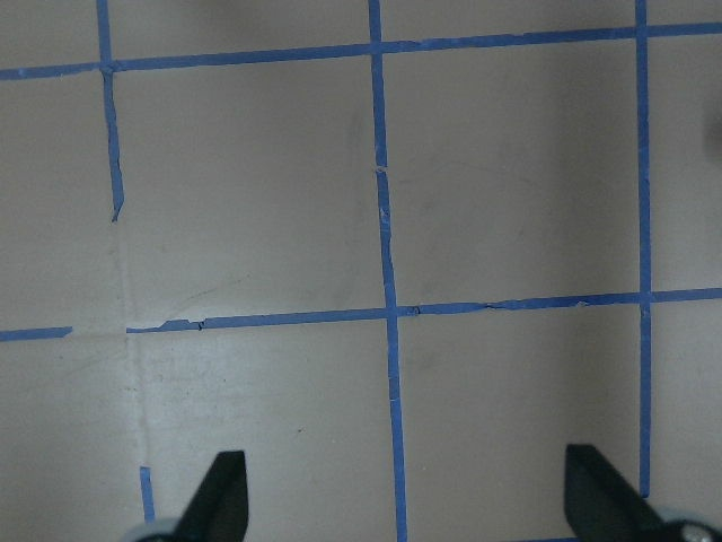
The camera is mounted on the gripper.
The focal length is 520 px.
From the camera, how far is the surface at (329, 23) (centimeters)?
47

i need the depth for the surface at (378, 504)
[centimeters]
51

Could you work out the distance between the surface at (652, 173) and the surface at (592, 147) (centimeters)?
6

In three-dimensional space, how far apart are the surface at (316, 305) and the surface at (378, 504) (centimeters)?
21

